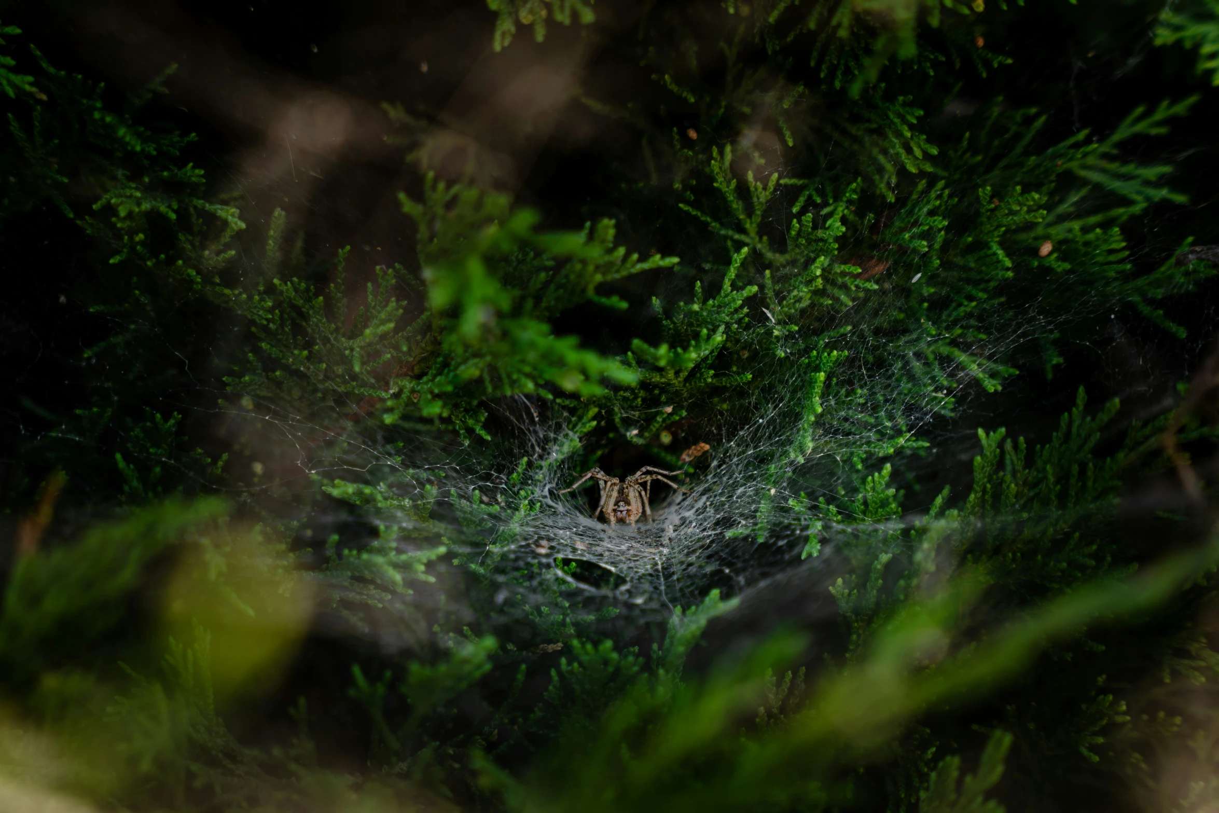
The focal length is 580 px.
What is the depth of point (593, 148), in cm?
10.1
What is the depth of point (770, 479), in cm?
11.9
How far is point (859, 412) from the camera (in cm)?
11.5
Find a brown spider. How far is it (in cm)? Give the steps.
Pixel: (625, 494)
Endpoints: (559, 493), (688, 489)
Apparent size = √((688 − 559)² + (493 − 489)²) = 129 px
Real size ≈ 2.8 cm
Distance from the camera = focal length × real size / apparent size = 580 × 2.8 / 129 = 12.6 cm
